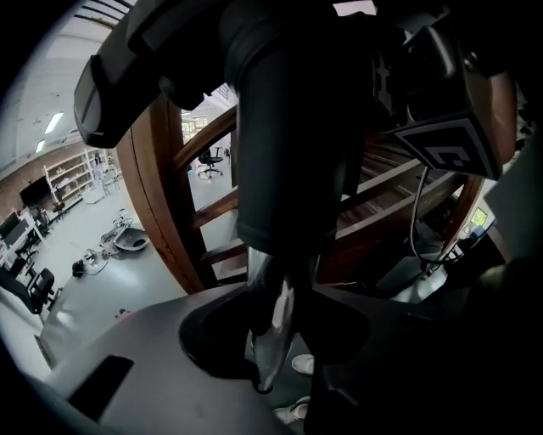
The surface at 229,217 sits 1622 mm from the camera.
Straight-line distance, the surface at 169,140 to the surface at 184,285: 673 mm.
From the surface at 243,251 to the surface at 229,217 it is 1193 mm.
A straight line from the surface at 360,256 to the surface at 356,254 would be 43 mm long.
The estimated depth of the surface at 184,285 from the camera is 562 mm.
Comparing the surface at 181,292 with the surface at 169,140, the nearer to the camera is the surface at 169,140.
The depth of the surface at 360,256 is 720 mm.
The surface at 356,254 lies at roughly 708 mm from the camera.
